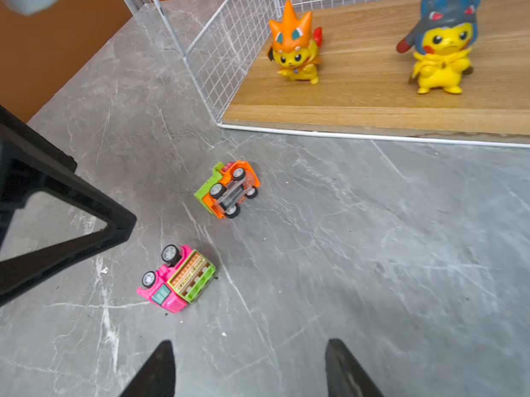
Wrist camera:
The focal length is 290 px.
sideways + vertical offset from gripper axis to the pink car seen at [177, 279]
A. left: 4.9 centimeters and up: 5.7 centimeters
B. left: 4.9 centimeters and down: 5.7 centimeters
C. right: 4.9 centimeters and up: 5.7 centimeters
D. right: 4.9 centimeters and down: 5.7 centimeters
B
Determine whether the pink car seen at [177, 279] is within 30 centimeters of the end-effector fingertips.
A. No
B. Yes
B
